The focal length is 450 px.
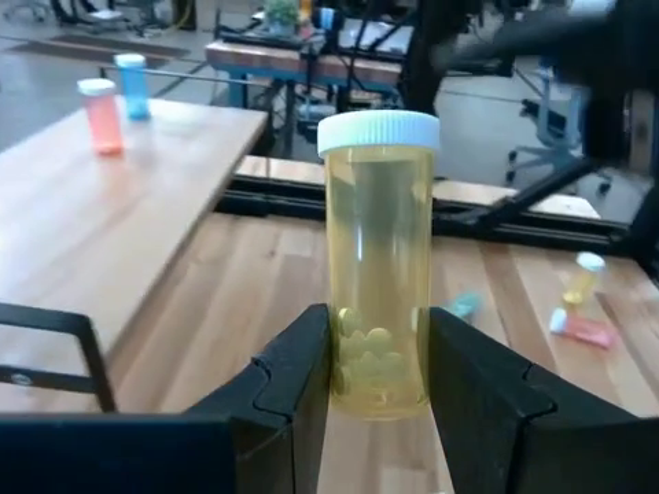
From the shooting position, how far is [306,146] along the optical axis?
8.105 ft

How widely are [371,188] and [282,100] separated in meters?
2.532

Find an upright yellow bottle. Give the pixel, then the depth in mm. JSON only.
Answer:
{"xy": [378, 261], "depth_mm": 92}

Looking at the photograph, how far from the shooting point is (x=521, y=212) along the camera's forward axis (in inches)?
22.81

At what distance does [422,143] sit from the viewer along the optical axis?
9.2 cm

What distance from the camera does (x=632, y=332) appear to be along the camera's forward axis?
47.7 centimetres

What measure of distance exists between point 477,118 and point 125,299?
344.3cm

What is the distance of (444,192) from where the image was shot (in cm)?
71.1

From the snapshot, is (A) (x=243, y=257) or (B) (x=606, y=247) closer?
(A) (x=243, y=257)

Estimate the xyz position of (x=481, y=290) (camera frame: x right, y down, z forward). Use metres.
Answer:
(0.179, 0.051, 0.518)

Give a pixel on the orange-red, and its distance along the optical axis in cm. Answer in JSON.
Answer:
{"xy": [102, 115], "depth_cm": 39.0}

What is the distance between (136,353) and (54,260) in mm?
154

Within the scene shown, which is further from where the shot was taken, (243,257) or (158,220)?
(243,257)

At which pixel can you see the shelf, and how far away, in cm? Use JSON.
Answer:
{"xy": [67, 233], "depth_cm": 29.8}

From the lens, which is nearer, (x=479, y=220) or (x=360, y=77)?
(x=479, y=220)

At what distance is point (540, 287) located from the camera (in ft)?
1.739

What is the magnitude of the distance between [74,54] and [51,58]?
0.223 metres

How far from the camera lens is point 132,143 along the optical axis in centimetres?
42.6

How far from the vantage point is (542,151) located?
281.6 cm

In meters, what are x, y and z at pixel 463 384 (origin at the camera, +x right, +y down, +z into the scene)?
(0.024, 0.025, 0.078)
